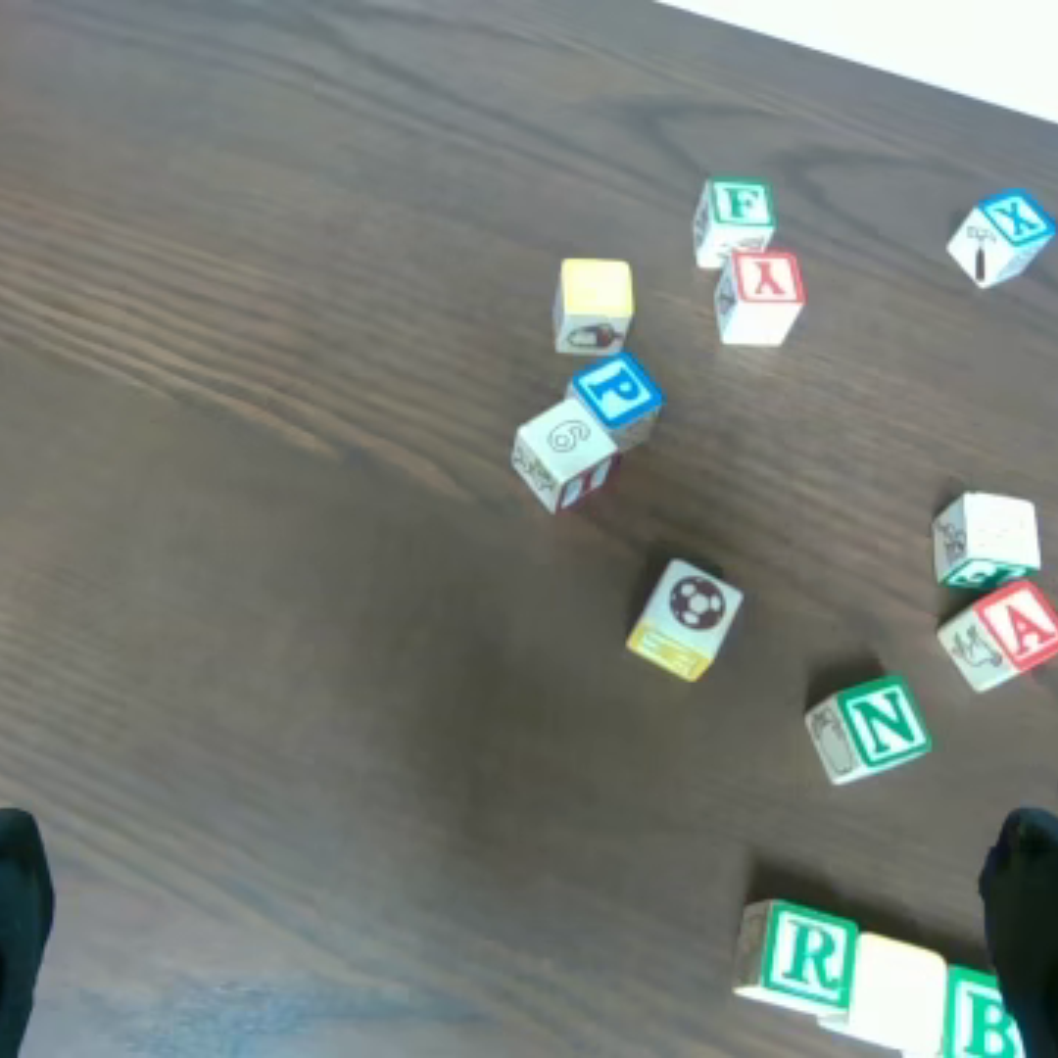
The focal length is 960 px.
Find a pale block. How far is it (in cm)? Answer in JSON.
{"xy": [565, 454], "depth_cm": 38.0}
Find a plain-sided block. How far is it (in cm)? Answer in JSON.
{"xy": [983, 527], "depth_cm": 38.3}
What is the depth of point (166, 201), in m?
0.456
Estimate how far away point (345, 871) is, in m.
0.333
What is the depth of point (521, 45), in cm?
52.5
